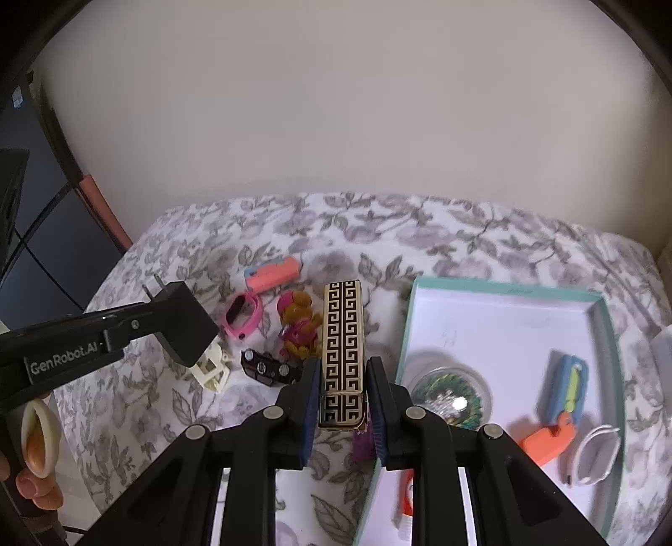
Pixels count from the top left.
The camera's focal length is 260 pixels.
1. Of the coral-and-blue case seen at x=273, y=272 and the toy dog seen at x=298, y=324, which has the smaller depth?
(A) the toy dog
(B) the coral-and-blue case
A
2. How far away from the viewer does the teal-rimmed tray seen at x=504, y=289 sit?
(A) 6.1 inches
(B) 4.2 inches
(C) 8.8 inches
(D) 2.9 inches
C
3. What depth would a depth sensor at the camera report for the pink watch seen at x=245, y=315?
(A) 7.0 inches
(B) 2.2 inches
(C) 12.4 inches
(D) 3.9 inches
C
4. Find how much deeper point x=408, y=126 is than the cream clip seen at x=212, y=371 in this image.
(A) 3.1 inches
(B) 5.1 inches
A
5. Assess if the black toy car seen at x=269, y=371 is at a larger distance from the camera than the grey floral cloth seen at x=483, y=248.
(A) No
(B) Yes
A
